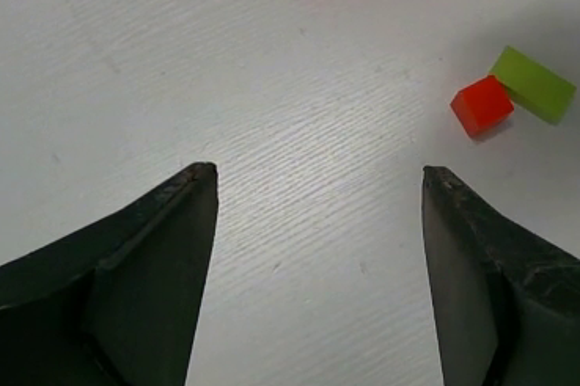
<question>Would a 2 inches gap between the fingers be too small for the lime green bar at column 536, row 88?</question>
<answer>No.</answer>
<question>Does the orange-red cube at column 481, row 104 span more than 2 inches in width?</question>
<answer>No.</answer>
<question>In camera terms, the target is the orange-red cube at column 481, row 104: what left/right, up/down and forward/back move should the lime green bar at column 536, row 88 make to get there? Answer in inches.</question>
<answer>left by 1.5, down by 0.4, back by 0.7</answer>
